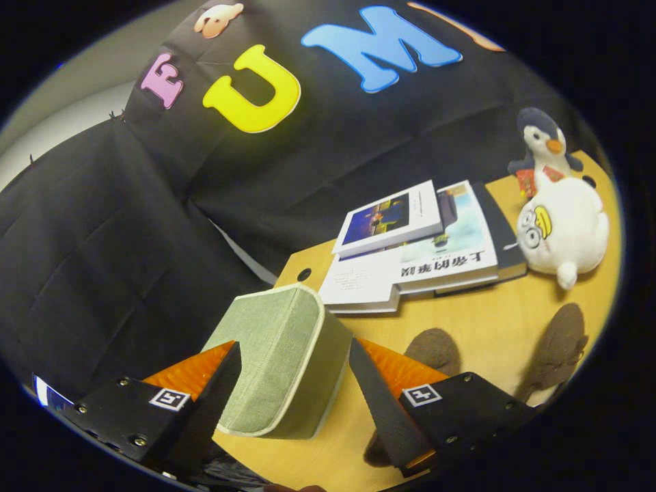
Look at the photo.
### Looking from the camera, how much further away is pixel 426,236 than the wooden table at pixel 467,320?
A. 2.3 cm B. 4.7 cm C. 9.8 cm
C

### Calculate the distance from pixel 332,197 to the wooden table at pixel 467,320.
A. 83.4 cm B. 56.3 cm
B

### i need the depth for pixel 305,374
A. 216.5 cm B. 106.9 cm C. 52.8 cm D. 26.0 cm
D

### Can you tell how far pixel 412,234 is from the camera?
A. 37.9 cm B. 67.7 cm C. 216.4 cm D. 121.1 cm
A

